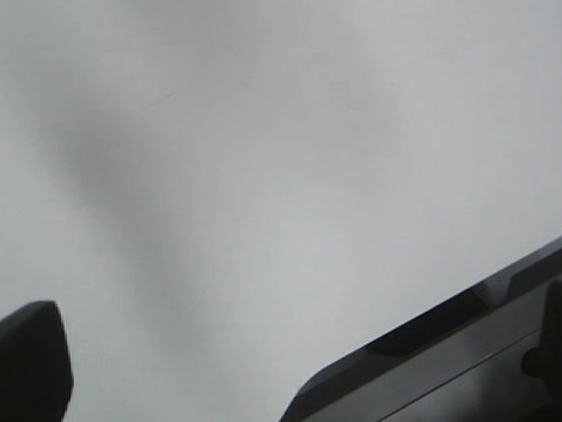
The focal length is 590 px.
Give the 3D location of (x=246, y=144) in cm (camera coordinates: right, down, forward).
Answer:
(-1.7, -3.4, 29.6)

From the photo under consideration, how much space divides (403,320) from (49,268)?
187 millimetres

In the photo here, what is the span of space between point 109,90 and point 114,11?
0.036m

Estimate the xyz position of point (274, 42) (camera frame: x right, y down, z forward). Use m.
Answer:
(-0.003, -0.083, 0.290)

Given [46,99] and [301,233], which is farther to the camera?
[301,233]

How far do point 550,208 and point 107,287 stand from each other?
25.0cm

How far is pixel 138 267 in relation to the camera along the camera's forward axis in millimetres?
296

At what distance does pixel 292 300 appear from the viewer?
0.317 meters

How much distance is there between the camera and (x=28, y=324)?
0.109m

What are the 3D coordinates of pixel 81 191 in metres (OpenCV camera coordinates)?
(-0.094, -0.009, 0.284)

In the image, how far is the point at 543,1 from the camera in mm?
317

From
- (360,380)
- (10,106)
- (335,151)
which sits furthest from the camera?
(360,380)

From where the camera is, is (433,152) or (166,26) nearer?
(166,26)

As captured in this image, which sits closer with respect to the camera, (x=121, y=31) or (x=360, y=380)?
(x=121, y=31)

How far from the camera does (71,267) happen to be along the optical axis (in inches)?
11.39

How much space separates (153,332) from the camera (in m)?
0.304

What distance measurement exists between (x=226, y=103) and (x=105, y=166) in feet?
0.212

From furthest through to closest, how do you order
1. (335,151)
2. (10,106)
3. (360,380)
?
(360,380) > (335,151) > (10,106)

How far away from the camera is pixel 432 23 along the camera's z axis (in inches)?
12.01

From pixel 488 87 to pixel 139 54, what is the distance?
0.606 feet

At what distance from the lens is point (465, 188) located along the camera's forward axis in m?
0.327

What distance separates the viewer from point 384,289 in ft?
1.073

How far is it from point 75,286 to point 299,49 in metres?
0.159
